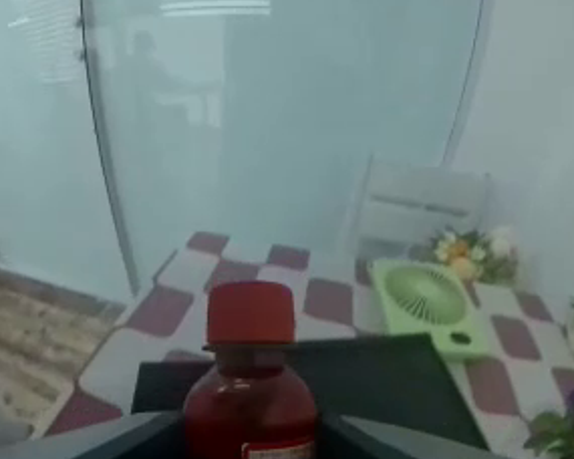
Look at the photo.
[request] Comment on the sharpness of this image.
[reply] The image is somewhat soft and hazy, with little fine detail.
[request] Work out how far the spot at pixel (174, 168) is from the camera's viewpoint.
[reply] 87.3 centimetres
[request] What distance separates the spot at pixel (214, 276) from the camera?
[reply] 40.5 centimetres
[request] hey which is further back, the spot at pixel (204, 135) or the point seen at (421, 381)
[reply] the spot at pixel (204, 135)
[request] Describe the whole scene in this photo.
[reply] A dark red bottle with a red cap stands in the foreground, in front of a flat black object on a table with a dark red and white checkered covering. A light green fan-like device sits to the right, with a white chair and some flowers near it. Behind the table are frosted, glass-like panels, and a wood-look floor shows at the left.
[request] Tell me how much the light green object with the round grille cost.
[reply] I can't tell its price from the photo.
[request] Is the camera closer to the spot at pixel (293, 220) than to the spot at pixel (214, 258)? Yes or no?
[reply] no
